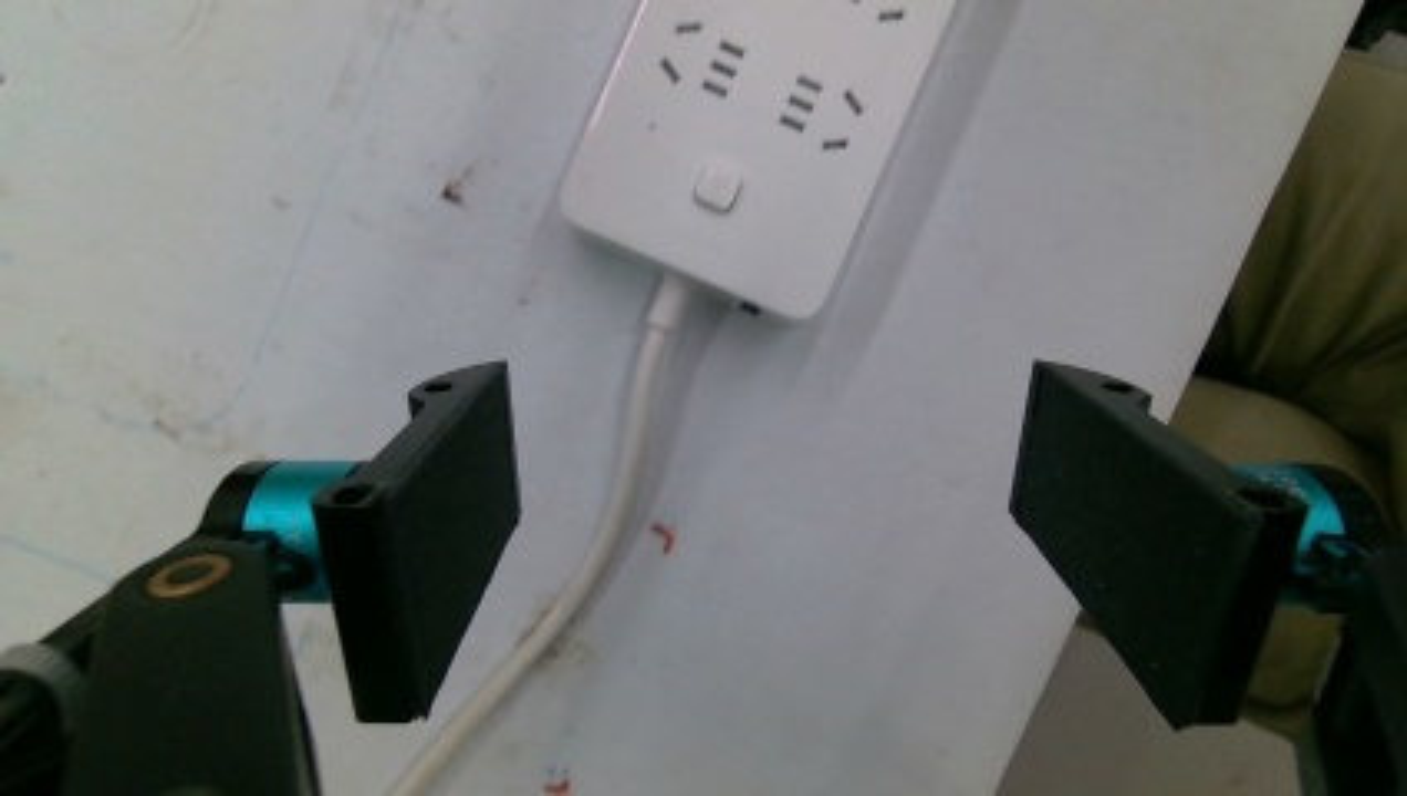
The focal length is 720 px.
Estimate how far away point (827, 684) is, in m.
0.252
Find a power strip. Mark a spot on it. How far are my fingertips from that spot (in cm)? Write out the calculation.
Where the fingertips would meet: at (765, 446), depth ≈ 11.4 cm
Power strip: at (748, 117), depth ≈ 21.5 cm
Ahead = object depth - fingertip depth = 21.5 - 11.4 = 10.1 cm
Right of the fingertips ≈ 0.4 cm
Down from the fingertips ≈ -9.1 cm
Distance = √(ahead² + right² + down²) = √(10.1² + 0.4² + (-9.1)²) = 13.6 cm
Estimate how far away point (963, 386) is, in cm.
24.8
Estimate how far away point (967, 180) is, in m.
0.245
